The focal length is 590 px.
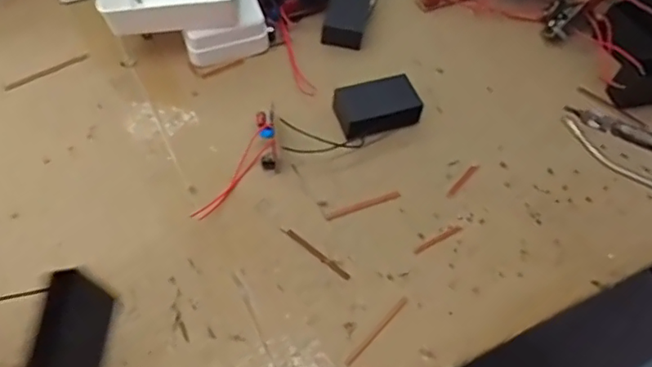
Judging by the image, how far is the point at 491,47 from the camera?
42.4 cm

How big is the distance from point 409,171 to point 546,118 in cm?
10.2

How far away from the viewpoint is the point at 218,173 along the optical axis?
1.150 ft

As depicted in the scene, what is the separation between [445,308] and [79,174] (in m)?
0.224

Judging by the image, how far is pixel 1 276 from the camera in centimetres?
30.5

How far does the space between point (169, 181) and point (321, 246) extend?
0.099 m

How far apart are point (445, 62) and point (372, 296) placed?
18.0 cm

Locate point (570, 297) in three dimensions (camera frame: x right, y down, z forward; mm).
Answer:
(130, 61, 330)

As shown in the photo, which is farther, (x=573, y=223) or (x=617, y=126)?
(x=573, y=223)

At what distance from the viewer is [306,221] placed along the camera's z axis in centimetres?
33.9

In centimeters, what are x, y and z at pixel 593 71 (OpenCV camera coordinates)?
(17.7, -7.5, 41.2)

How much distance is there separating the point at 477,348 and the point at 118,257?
19.4cm

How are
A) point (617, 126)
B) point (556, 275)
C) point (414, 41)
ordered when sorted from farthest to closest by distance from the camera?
point (414, 41) > point (556, 275) > point (617, 126)

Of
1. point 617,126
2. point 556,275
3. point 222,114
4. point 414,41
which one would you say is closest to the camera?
point 617,126

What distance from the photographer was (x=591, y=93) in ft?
1.330

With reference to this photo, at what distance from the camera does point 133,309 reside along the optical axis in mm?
301

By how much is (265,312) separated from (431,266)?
3.70 inches

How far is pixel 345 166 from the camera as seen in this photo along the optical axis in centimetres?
35.8

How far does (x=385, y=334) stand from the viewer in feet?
1.010

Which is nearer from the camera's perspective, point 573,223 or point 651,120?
point 573,223

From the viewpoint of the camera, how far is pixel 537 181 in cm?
36.5

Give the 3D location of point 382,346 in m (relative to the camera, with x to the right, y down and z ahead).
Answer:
(0.028, 0.082, 0.304)

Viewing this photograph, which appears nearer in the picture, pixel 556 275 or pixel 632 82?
pixel 556 275
